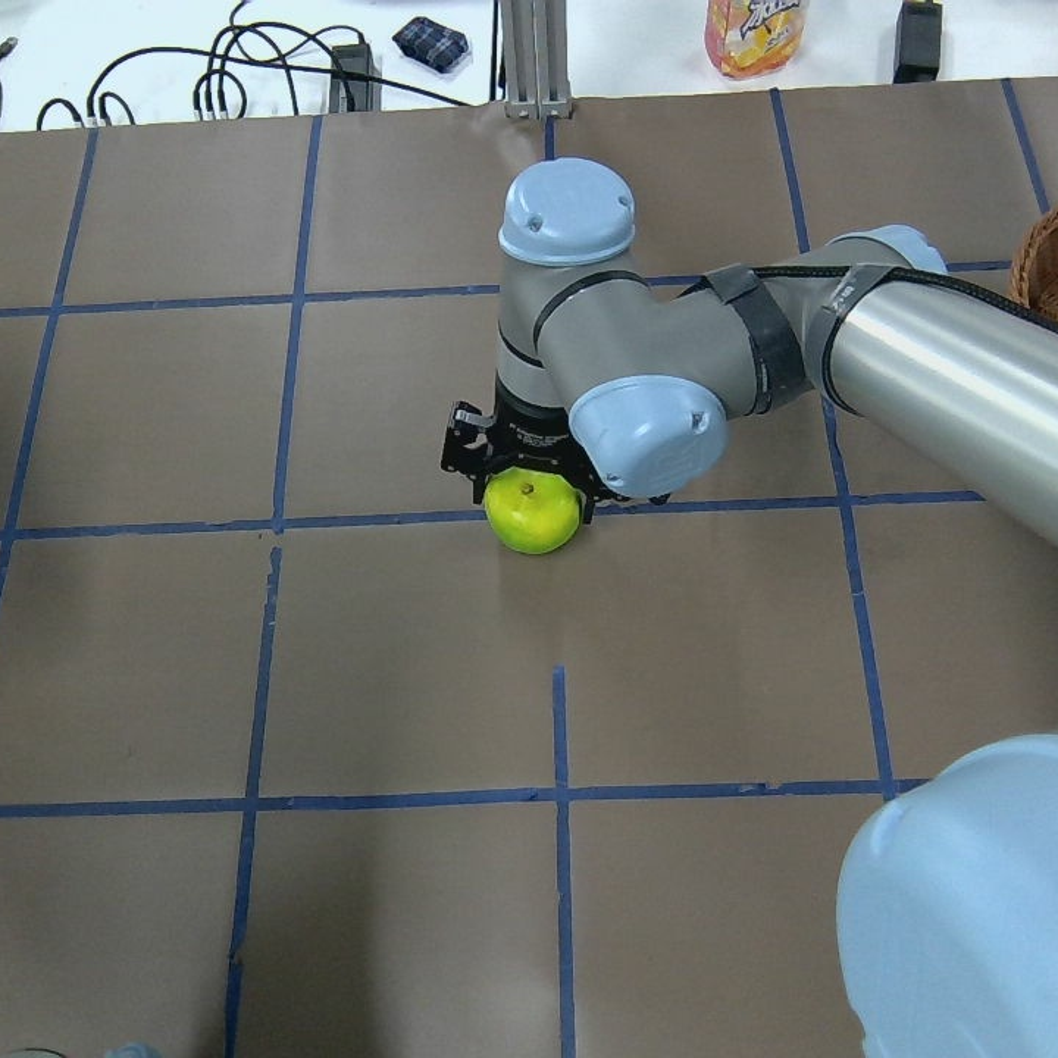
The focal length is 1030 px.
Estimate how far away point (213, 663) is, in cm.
84.6
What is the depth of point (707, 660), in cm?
82.7
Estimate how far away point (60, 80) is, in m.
1.236
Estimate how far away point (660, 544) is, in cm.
86.5
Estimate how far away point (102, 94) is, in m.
1.169
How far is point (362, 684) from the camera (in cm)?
83.1
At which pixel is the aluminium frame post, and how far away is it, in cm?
(535, 55), 99.6 cm
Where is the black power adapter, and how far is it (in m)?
(919, 25), 1.174 m
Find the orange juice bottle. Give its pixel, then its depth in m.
(745, 38), 1.146 m
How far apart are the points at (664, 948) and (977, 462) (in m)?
0.458
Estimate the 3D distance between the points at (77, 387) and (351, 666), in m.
0.394
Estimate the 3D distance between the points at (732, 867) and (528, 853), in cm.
15.1
